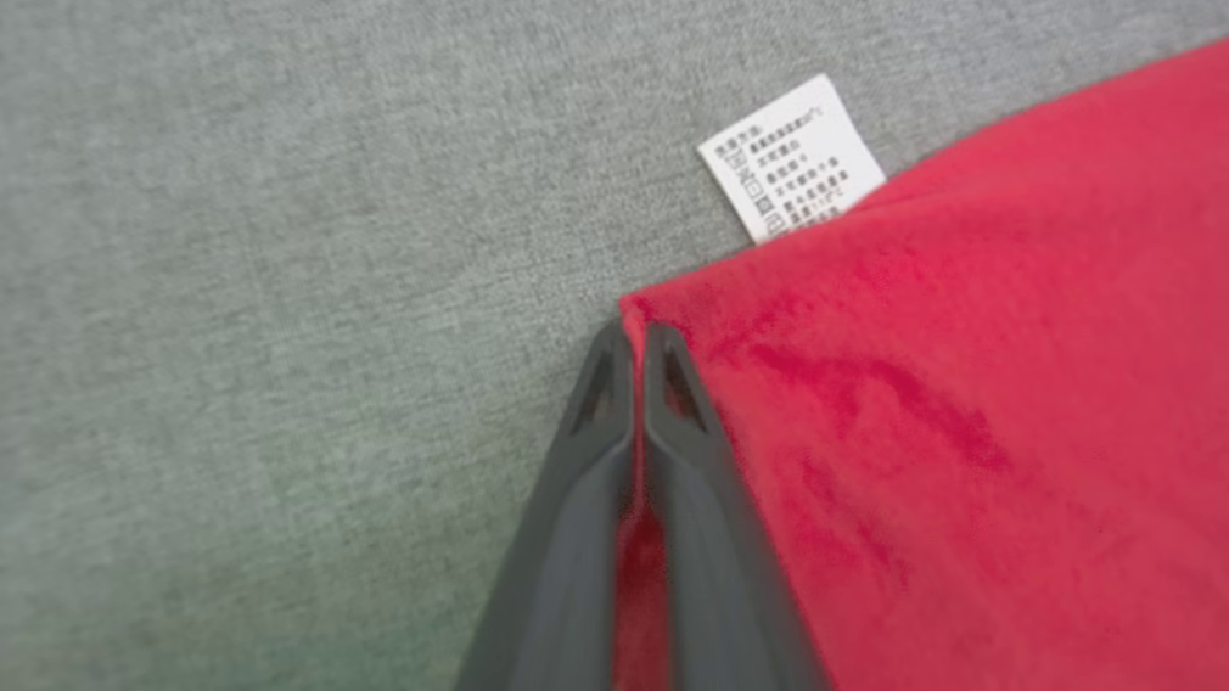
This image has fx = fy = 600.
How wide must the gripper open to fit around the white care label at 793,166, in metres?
About 0.025 metres.
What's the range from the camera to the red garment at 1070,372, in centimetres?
I'd say 10.0 centimetres.
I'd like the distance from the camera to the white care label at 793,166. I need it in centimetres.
That's 10.0 centimetres.
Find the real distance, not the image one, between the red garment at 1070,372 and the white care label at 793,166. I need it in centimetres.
Roughly 5.9 centimetres.
